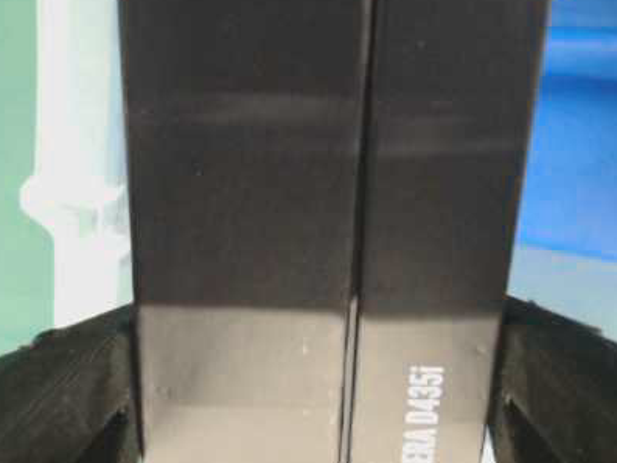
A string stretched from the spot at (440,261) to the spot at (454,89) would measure 0.024 metres.
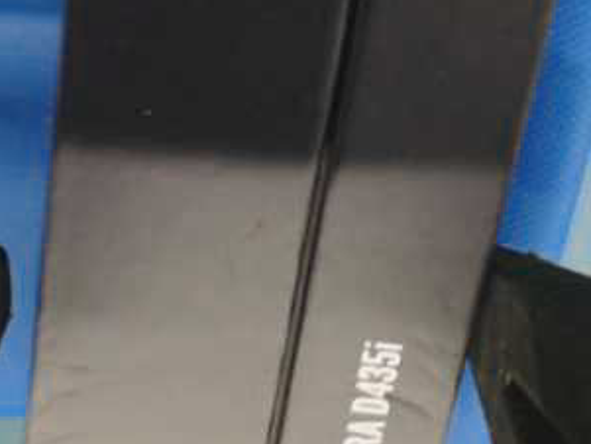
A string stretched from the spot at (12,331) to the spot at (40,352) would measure 0.105 metres.
